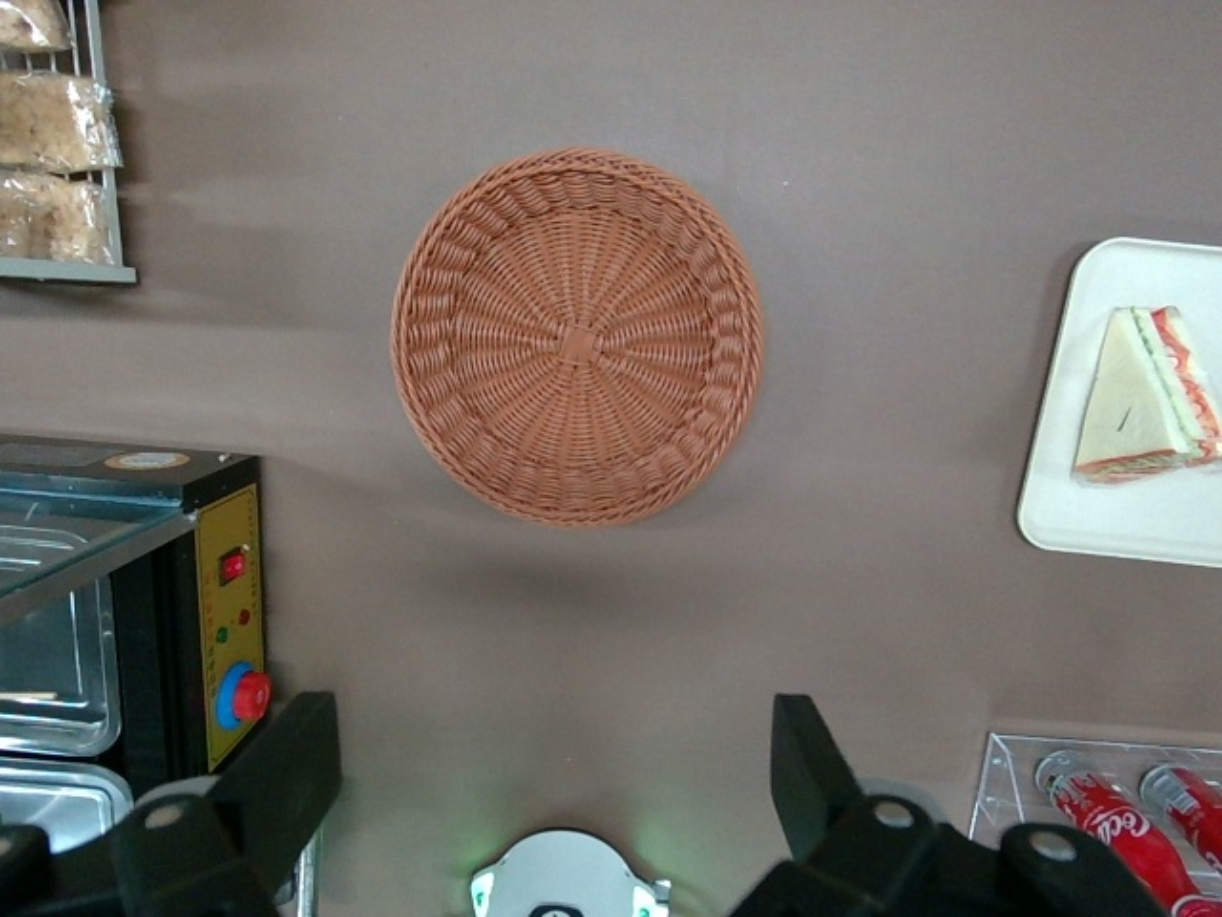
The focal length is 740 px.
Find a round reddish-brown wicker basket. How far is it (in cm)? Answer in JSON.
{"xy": [579, 325], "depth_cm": 61.7}
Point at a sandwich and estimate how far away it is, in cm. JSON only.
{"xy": [1152, 409], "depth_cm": 54.9}
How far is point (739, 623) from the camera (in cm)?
68.7
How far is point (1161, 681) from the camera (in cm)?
68.3
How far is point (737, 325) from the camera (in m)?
0.58
